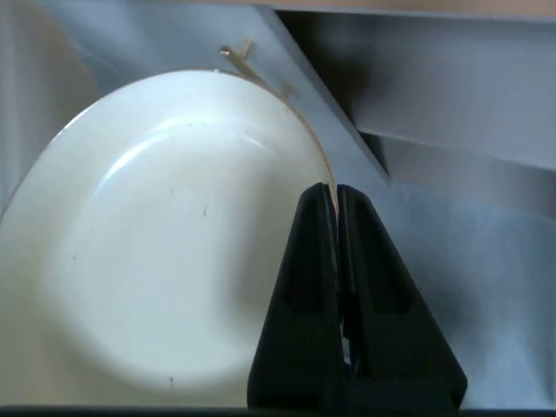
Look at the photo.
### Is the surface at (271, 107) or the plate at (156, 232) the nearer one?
Pretty sure it's the surface at (271, 107).

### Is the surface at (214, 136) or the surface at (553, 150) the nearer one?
Pretty sure it's the surface at (214, 136).

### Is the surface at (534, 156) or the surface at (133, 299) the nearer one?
Pretty sure it's the surface at (133, 299).

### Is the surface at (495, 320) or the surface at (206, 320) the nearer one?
Pretty sure it's the surface at (206, 320).

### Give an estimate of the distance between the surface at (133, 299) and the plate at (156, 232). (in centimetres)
Looks like 3.1 cm.

